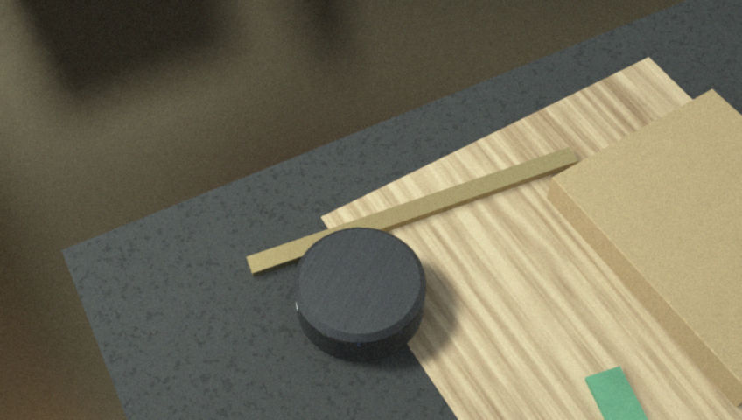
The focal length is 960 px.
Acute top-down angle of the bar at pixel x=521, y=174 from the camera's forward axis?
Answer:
68 deg
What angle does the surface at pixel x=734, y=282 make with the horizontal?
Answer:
0 deg
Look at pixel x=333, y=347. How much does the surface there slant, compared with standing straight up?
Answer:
0 deg
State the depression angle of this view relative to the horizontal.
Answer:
56 deg
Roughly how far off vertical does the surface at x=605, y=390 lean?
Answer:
90 deg
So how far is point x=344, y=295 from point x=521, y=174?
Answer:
17.2 cm
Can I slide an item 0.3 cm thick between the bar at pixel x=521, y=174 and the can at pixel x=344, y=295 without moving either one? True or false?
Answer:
True
